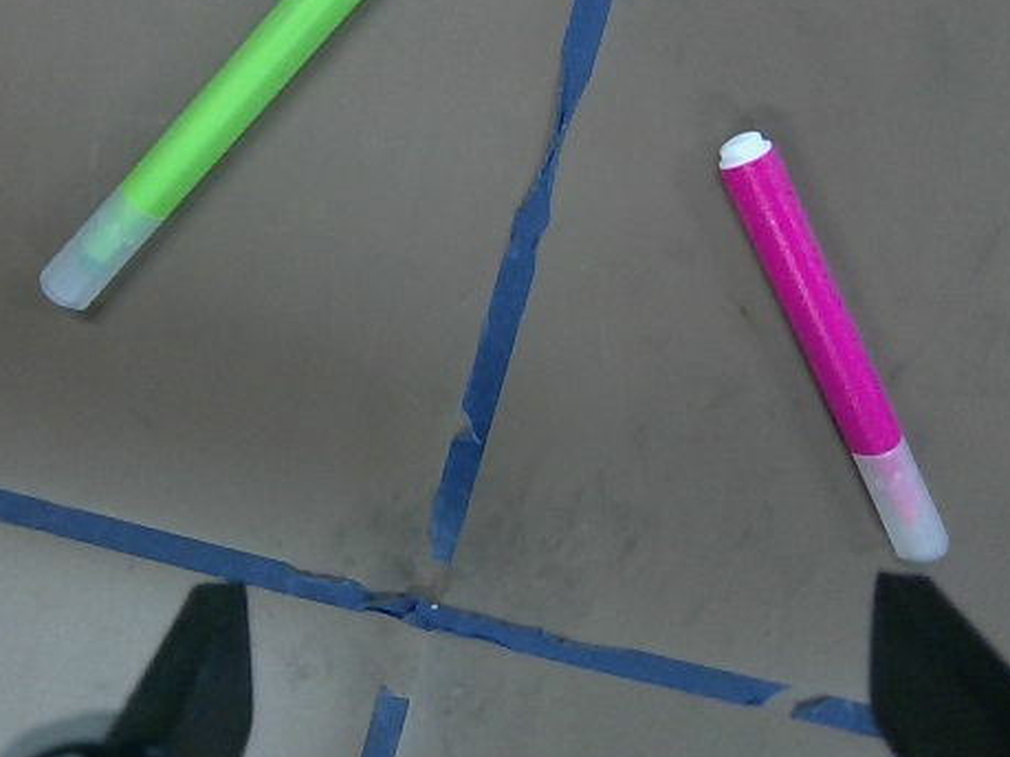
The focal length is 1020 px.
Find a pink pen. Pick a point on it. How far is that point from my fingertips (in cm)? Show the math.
Where the fingertips would meet: pixel (556, 611), depth ≈ 16.0 cm
Pink pen: pixel (755, 179), depth ≈ 27.4 cm
Ahead = object depth - fingertip depth = 27.4 - 16.0 = 11.4 cm
Right of the fingertips ≈ 6.1 cm
Down from the fingertips ≈ -7.3 cm
Total distance = √(ahead² + right² + down²) = √(11.4² + 6.1² + (-7.3)²) = 14.8 cm
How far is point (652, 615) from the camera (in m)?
0.305
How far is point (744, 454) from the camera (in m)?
0.297
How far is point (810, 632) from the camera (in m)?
0.306
